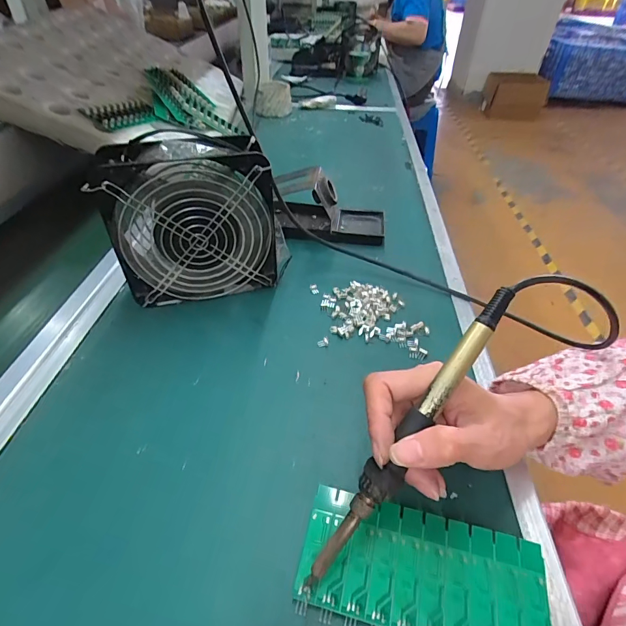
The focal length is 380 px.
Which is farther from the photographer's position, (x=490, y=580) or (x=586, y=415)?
(x=586, y=415)

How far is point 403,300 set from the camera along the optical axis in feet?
1.354

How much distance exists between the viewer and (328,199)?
47.6cm

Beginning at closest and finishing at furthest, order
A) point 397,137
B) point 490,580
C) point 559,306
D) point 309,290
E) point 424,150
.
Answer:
point 490,580 → point 309,290 → point 397,137 → point 559,306 → point 424,150

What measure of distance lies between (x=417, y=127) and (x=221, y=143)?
2040 mm

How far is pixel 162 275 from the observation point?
37.2 centimetres

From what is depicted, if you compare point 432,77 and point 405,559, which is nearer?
point 405,559

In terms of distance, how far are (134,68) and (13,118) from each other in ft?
1.043

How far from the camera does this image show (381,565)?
22.3 cm

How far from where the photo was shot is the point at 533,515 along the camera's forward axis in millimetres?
253

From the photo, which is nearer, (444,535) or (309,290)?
(444,535)

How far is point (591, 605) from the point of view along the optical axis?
0.333 meters

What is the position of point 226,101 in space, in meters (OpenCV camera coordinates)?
(-0.199, -0.487, 0.870)

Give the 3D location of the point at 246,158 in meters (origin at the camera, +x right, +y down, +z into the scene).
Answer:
(-0.058, -0.133, 0.327)

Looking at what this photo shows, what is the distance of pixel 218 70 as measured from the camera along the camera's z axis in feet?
3.222

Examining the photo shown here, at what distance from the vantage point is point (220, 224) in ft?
1.166

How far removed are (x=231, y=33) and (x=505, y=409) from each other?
1.286 metres

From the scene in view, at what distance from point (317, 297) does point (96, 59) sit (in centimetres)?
69.6

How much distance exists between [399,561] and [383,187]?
1.837 feet

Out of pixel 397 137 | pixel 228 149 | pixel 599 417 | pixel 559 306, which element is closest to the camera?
pixel 599 417

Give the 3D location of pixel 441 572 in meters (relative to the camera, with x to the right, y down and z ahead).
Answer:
(0.075, 0.151, 0.219)

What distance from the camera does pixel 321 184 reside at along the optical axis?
1.552 feet

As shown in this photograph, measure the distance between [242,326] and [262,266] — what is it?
2.81 inches
